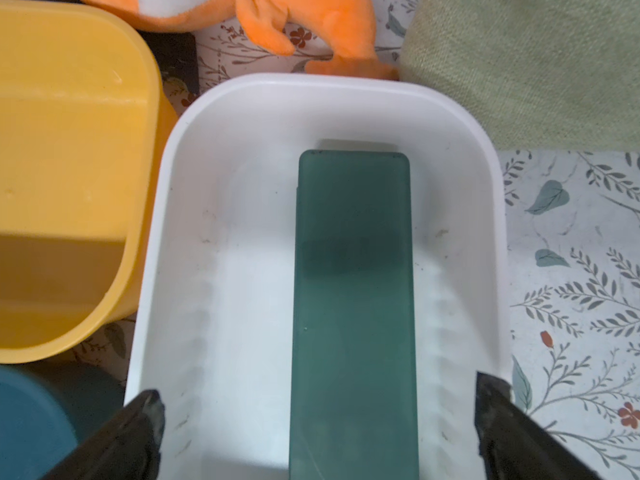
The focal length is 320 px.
<question>Which side of the image, left or right, is farther from the yellow tub at column 17, row 113?</question>
<answer>Right.</answer>
<question>If you swept your gaze across the photo from one side edge to the other, which edge, right or left, should you start from to reach the white tub at column 213, row 335 as early as possible?</question>
<answer>Left.</answer>
